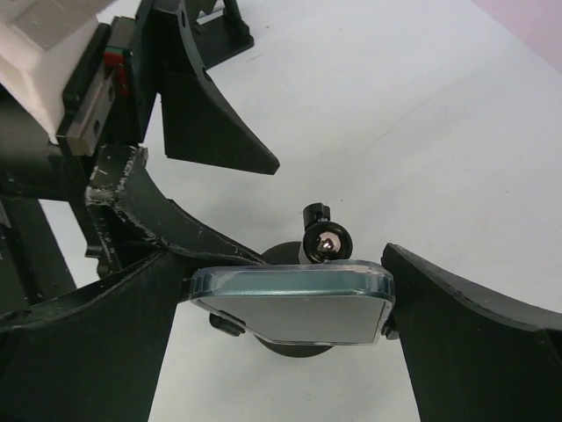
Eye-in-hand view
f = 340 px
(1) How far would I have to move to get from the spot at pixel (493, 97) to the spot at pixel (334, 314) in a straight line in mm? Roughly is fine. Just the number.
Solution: 491
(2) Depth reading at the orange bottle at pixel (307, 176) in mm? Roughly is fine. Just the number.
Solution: No orange bottle in view.
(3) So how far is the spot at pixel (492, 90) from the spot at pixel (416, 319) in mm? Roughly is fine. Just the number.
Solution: 498
